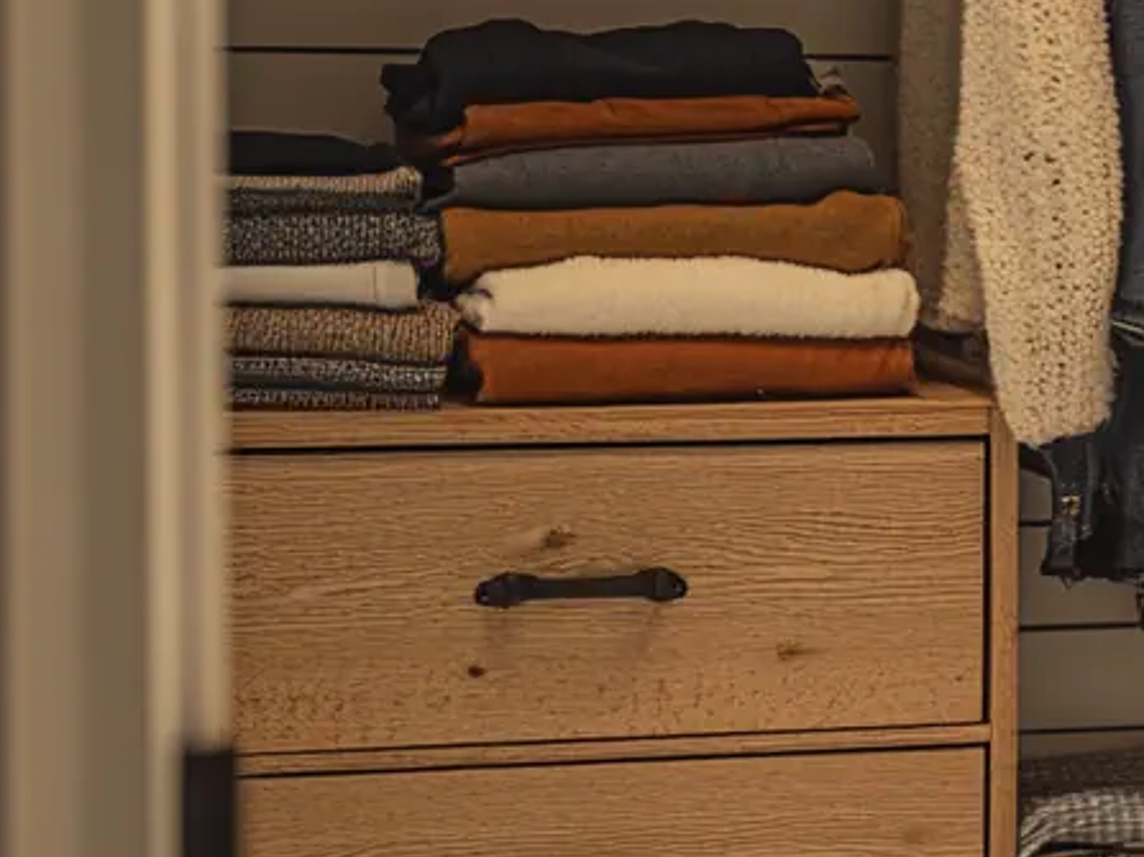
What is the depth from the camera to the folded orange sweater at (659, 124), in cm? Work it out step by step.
Edges: (403, 140), (859, 109)
Physical size across the line of sight: about 37.6 cm
Apparent size = sqrt((859 - 403)^2 + (140 - 109)^2) = 457 px
Focal length: about 3390 px
Distance = focal length * physical size / apparent size = 3390 * 37.6 / 457 = 278.9 cm
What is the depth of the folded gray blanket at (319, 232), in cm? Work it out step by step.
Edges: (224, 230), (439, 240)
Physical size across the line of sight: about 16.9 cm
Apparent size = sqrt((439 - 224)^2 + (240 - 230)^2) = 215 px
Distance = focal length * physical size / apparent size = 3390 * 16.9 / 215 = 266.5 cm
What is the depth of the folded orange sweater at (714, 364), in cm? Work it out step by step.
Edges: (462, 367), (915, 378)
Physical size across the line of sight: about 36.4 cm
Apparent size = sqrt((915 - 462)^2 + (378 - 367)^2) = 453 px
Distance = focal length * physical size / apparent size = 3390 * 36.4 / 453 = 272.4 cm
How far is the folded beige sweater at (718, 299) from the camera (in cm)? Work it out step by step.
Edges: (457, 299), (918, 299)
Physical size across the line of sight: about 36.9 cm
Apparent size = 918 - 457 = 461 px
Distance = focal length * physical size / apparent size = 3390 * 36.9 / 461 = 271.3 cm
